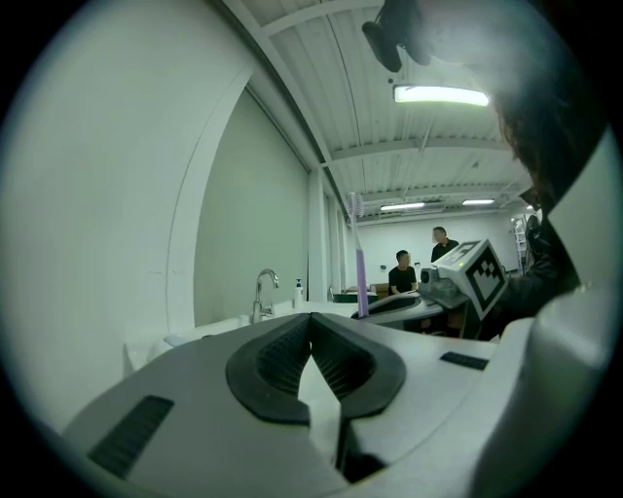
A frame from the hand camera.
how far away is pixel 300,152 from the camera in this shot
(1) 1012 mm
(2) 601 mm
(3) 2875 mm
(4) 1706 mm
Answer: (4)
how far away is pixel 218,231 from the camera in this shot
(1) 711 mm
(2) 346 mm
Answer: (1)
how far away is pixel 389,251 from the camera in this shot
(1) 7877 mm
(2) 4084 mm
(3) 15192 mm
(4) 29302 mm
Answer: (2)
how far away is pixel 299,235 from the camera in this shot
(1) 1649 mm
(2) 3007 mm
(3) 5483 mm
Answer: (1)
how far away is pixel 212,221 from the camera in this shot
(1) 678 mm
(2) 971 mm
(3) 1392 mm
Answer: (1)
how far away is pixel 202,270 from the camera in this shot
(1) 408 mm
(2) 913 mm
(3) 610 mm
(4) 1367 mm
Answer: (3)
